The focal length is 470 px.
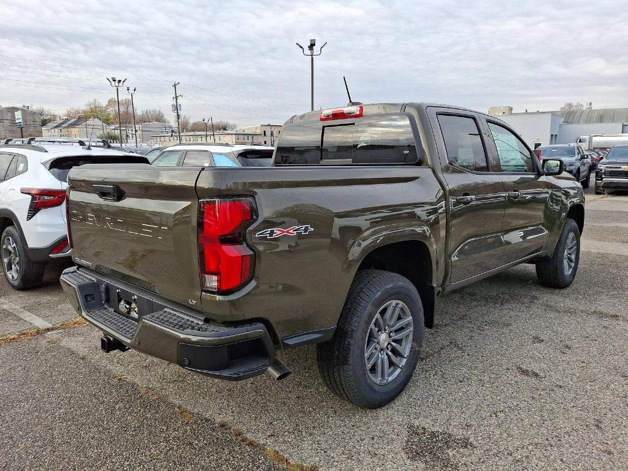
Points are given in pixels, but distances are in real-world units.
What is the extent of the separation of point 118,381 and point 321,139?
2.44m

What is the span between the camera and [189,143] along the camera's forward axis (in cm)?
901

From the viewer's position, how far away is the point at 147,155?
10781 mm

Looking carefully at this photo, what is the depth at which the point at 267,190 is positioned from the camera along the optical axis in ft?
7.23

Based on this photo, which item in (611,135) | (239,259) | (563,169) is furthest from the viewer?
(611,135)

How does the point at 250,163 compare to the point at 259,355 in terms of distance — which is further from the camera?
the point at 250,163

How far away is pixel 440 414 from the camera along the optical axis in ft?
9.29

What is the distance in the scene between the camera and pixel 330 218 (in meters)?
2.45

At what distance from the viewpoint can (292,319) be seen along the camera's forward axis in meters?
2.37

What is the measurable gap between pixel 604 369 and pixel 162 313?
10.1ft

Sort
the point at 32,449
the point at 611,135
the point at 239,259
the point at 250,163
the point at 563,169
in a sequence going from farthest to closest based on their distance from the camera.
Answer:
the point at 611,135, the point at 250,163, the point at 563,169, the point at 32,449, the point at 239,259

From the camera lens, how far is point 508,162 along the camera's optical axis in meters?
4.19

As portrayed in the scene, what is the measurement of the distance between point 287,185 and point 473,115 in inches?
89.3

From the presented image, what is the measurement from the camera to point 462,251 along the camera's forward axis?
3.50 m

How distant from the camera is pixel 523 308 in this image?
4.74 meters

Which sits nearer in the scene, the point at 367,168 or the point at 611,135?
the point at 367,168

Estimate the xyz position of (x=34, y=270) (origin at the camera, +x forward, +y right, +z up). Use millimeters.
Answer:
(5062, -3031, -376)

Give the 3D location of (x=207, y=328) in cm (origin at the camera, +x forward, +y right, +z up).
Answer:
(220, -50, -44)

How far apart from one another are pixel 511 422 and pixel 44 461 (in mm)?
2563

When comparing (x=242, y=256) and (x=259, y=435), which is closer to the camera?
(x=242, y=256)

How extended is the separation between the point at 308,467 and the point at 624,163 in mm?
18365

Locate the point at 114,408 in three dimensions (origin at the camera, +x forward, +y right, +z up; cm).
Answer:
(290, -124, -107)

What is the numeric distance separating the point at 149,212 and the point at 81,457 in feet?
4.35
